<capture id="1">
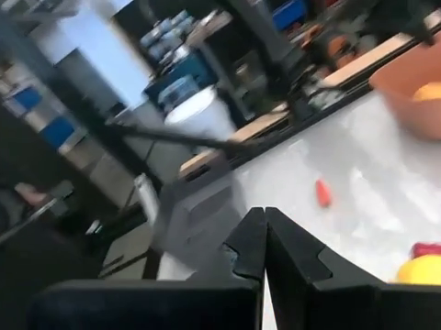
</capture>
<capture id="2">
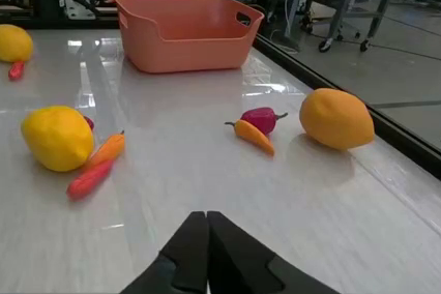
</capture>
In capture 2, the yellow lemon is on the left.
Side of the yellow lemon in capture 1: right.
